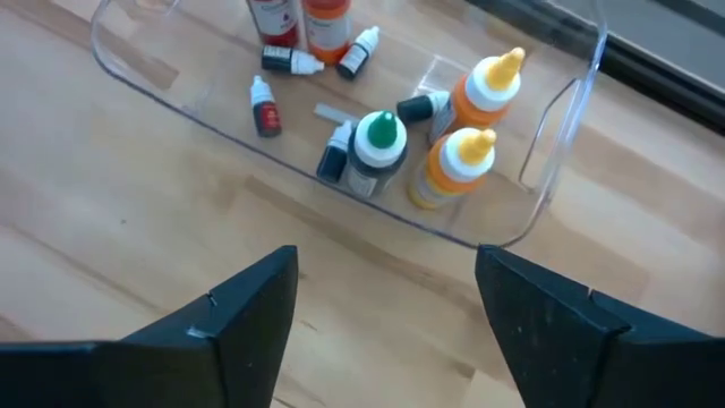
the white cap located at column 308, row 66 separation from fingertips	23.0 centimeters
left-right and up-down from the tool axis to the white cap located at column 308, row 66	5.3 centimeters left and 5.6 centimeters up
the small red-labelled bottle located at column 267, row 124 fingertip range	19.9 centimeters
